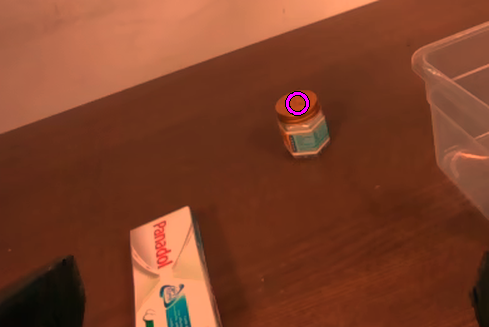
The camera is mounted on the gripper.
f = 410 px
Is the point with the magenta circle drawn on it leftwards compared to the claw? no
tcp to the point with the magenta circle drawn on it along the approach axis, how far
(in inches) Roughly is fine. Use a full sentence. Only counting the approach direction, the point with the magenta circle drawn on it is forward of the fingertip plane by 11 inches.
